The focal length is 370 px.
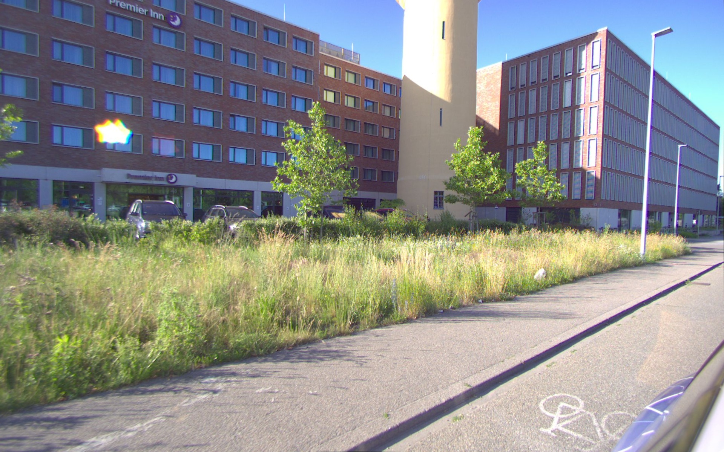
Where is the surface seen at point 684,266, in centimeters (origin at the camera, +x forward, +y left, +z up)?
(1338, -1172, -153)

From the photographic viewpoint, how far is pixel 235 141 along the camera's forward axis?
3580cm

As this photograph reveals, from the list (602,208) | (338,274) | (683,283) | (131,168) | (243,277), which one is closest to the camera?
(338,274)

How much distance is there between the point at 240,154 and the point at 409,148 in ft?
58.3

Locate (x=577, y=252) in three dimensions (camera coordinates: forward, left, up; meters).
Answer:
(10.36, -6.09, -0.82)

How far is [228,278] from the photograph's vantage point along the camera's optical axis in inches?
261

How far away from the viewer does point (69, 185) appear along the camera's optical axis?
1113 inches

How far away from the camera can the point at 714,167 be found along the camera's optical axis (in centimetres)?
7302

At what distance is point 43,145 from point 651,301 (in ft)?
116

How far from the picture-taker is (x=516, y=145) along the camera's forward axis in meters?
47.2

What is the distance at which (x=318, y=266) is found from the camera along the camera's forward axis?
25.1 ft

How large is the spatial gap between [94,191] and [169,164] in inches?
231

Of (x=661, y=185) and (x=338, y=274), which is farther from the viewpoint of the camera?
(x=661, y=185)

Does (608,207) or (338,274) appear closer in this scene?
(338,274)

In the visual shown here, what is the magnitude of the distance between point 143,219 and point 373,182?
131 feet

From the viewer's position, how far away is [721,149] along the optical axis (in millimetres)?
77690

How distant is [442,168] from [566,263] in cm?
2976

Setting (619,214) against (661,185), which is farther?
(661,185)

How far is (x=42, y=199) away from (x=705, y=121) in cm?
9604

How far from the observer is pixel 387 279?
25.6 feet

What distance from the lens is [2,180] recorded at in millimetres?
31260

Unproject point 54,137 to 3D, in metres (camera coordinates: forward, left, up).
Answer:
(27.81, 22.49, 6.05)

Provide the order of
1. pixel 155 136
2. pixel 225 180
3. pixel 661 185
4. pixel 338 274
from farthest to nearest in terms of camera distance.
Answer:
pixel 661 185, pixel 225 180, pixel 155 136, pixel 338 274
